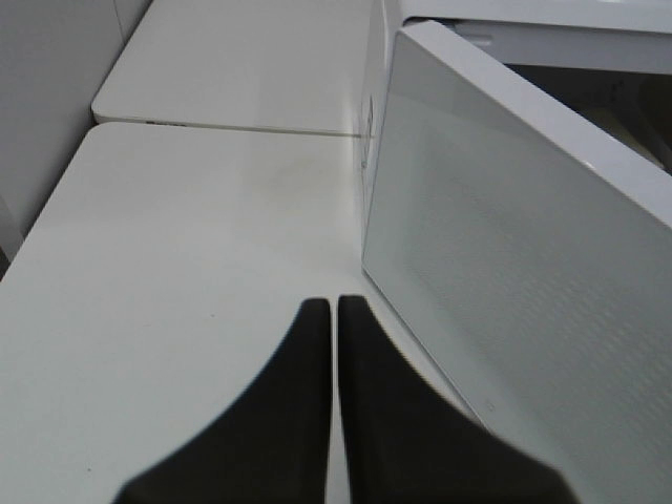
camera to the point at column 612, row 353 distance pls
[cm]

27.5 cm

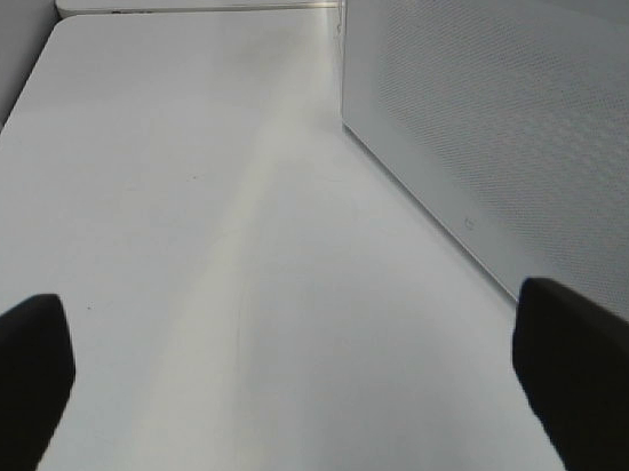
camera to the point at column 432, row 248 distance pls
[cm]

45.4 cm

